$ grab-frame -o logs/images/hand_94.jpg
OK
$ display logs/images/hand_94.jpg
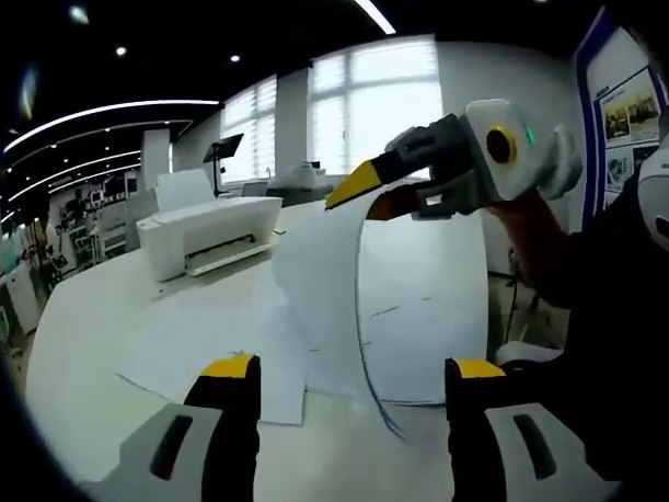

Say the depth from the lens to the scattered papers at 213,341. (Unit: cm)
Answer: 28.5
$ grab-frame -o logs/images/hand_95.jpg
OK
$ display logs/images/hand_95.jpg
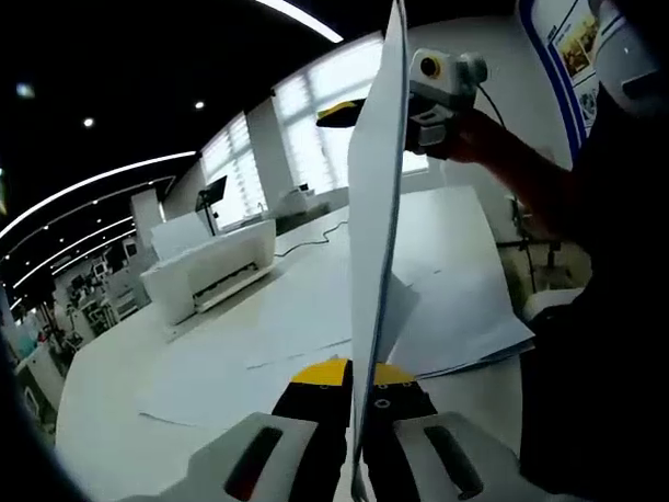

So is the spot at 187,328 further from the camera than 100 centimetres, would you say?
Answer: No.
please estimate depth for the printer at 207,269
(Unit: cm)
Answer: 54.4
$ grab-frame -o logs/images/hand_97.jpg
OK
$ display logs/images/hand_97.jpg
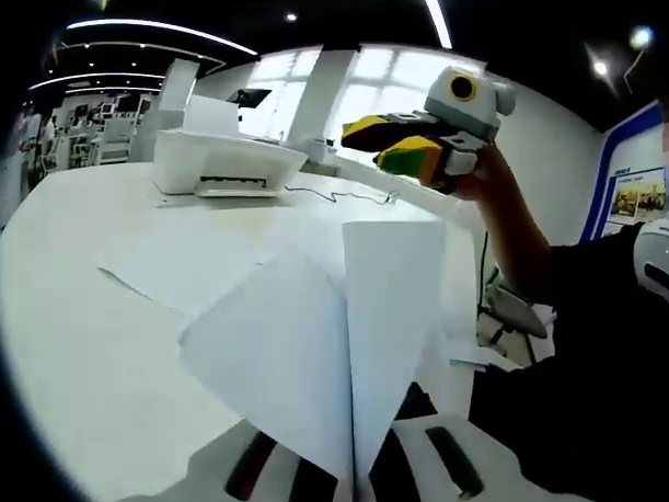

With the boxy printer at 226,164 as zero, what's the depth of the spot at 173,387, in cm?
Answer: -39.8
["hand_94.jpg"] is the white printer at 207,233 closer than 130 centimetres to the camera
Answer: Yes.
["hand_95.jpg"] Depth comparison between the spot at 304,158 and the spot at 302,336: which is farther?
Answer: spot at 304,158
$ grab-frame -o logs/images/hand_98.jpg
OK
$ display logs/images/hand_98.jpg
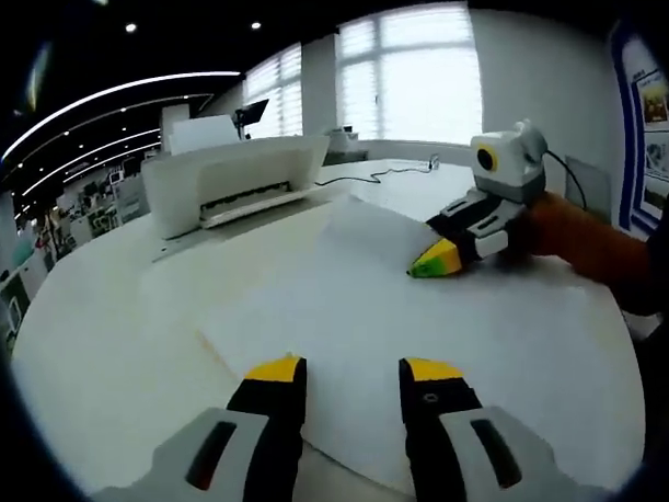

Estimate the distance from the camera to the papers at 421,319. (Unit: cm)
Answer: 14.7
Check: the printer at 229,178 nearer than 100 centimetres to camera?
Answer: Yes.
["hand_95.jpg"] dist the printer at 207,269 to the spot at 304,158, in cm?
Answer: 258.7
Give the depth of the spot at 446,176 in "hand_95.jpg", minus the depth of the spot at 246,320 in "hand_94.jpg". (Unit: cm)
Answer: 170.7
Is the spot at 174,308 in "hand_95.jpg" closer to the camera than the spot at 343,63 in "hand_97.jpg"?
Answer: Yes.
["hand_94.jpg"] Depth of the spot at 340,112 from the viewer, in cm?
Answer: 247.9
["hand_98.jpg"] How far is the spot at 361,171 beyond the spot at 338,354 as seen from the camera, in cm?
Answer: 87.3
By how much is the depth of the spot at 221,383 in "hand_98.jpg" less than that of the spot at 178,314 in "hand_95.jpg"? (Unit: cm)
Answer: 34.6
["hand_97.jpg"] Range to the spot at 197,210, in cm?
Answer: 40.6
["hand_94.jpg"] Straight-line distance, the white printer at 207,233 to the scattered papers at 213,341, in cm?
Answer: 34.8
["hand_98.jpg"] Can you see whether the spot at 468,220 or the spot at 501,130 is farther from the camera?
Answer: spot at 501,130
